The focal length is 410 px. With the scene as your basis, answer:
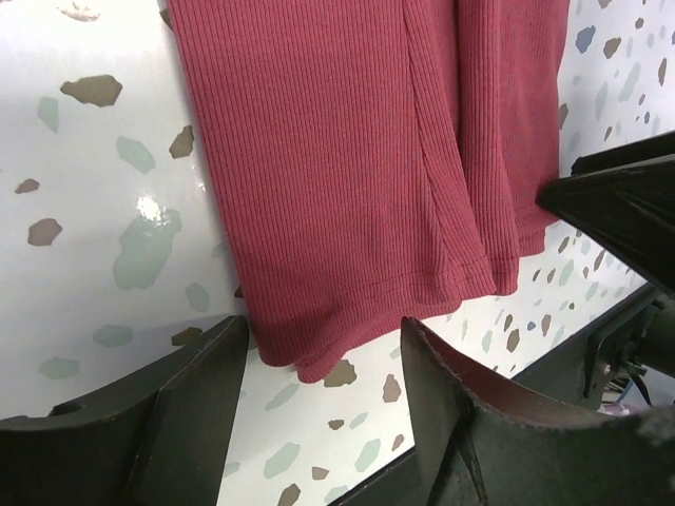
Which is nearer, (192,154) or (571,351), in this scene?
(192,154)

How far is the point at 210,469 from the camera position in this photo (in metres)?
0.107

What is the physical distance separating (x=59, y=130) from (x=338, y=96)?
80 millimetres

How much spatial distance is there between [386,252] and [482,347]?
5.18 inches

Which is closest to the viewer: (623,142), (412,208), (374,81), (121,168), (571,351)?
(121,168)

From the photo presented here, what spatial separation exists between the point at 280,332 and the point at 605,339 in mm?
328

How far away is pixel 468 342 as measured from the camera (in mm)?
249

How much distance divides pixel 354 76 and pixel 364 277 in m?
0.074

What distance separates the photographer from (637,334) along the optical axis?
0.389 metres

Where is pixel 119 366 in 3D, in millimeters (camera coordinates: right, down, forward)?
(-72, 35, 131)

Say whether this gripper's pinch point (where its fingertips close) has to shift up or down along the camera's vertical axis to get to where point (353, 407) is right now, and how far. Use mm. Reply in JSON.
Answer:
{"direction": "down", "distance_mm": 51}

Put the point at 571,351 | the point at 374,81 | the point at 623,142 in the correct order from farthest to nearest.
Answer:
1. the point at 571,351
2. the point at 623,142
3. the point at 374,81

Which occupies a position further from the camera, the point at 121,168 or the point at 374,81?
the point at 374,81

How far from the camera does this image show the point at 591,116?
0.821ft

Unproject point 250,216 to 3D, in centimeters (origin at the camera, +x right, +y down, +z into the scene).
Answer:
(-3.0, -1.3, 13.3)

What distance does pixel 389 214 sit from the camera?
0.161 m

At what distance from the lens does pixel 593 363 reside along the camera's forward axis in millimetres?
360

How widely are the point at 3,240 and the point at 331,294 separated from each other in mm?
101

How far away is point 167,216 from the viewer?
4.92 inches

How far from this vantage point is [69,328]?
119 mm

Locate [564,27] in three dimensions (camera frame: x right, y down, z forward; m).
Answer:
(0.109, -0.113, 0.201)

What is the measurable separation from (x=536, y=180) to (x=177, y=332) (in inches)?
7.32

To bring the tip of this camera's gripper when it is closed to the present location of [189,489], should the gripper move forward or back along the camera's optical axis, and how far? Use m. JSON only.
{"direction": "back", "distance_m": 0.057}

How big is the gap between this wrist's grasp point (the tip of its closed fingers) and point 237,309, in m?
0.031

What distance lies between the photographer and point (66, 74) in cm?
10.1

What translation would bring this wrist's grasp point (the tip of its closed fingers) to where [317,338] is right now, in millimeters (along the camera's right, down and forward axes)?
(-2, 8, 12)

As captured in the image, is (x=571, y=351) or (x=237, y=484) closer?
(x=237, y=484)
